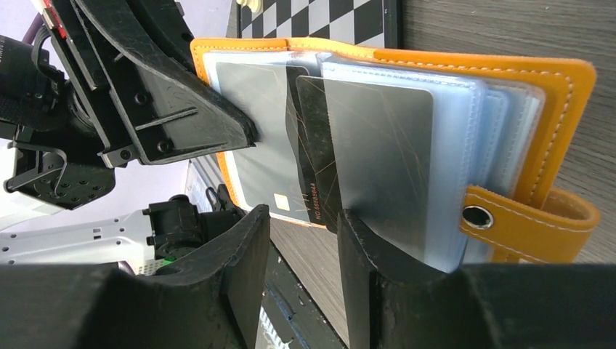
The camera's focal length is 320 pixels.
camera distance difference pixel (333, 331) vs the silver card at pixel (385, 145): 25 centimetres
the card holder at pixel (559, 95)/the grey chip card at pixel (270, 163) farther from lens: the grey chip card
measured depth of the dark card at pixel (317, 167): 14 centimetres
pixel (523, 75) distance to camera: 8 centimetres
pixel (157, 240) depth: 44 centimetres
